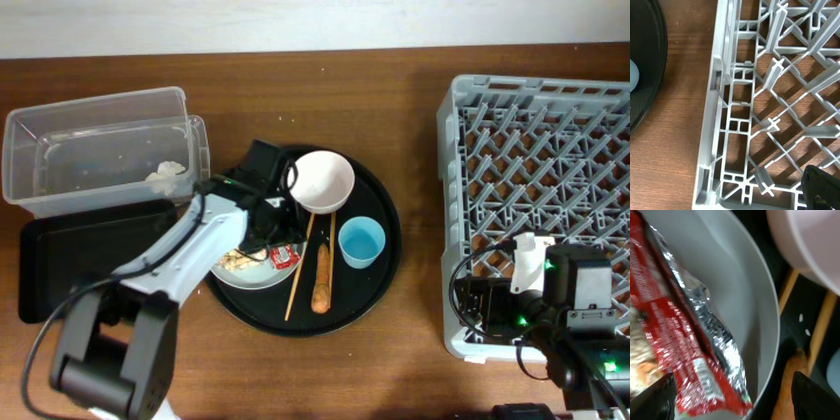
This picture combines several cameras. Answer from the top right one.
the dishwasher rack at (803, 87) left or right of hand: right
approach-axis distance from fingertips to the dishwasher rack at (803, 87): 16.4 cm
